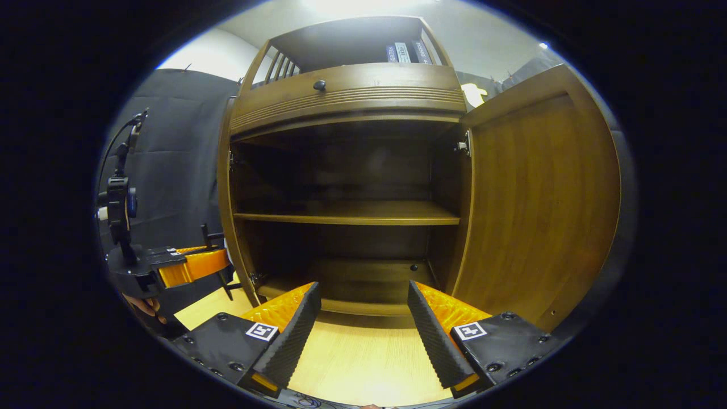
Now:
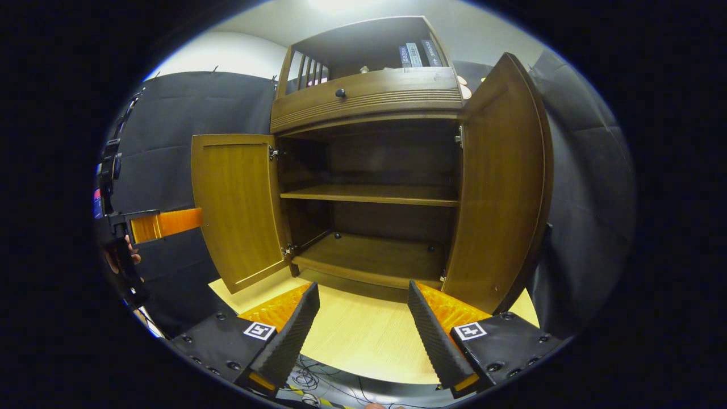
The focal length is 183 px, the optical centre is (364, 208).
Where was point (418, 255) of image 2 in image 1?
[401, 277]
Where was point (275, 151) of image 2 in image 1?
[230, 159]
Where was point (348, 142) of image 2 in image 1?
[315, 151]
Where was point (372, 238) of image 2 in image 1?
[345, 260]
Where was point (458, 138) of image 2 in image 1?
[462, 145]
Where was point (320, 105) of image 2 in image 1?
[292, 100]
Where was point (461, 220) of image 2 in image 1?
[468, 240]
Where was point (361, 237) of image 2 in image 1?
[332, 259]
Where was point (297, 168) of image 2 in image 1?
[256, 182]
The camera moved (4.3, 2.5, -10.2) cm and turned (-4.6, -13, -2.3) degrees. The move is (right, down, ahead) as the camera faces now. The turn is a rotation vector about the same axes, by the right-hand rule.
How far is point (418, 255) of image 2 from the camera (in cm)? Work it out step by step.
In image 1: (401, 277)
Lens distortion: too large to triangulate
Estimated depth ≈ 66.9 cm
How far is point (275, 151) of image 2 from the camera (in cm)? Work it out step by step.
In image 1: (230, 159)
Lens distortion: too large to triangulate
Estimated depth ≈ 52.1 cm
